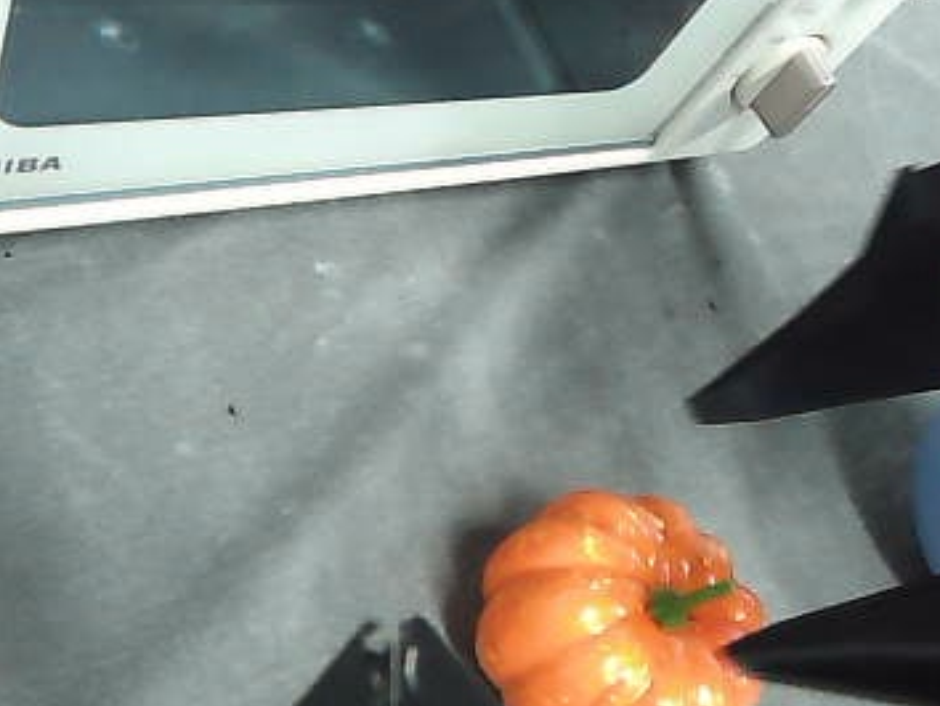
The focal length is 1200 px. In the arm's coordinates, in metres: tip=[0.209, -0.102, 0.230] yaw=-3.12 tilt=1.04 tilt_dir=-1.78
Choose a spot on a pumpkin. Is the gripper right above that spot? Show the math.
Pumpkin: pixel (614, 633)
Going straight down, the gripper lands: below the picture
Gap right in the picture ≈ 0.123 m
Gap up in the picture ≈ 0.088 m
Picture right, in the arm's axes = (cos(yaw), sin(yaw)) = (cos(-3.12), sin(-3.12)) = (-1.000, -0.022)
Picture up, in the arm's axes = (-sin(yaw), cos(yaw)) = (0.022, -1.000)
Move = gap right * picture right + gap up * picture up = 0.123 * (-1.000, -0.022) + 0.088 * (0.022, -1.000) = (-0.121, -0.091) m
Target = tip + move = (0.209, -0.102) + (-0.121, -0.091) = (0.088, -0.193) m
Length of the move = sqrt((-0.121)^2 + (-0.091)^2) = 0.151 m
Lined up (within 0.02 m)? 0.151 >= 0.02, so no
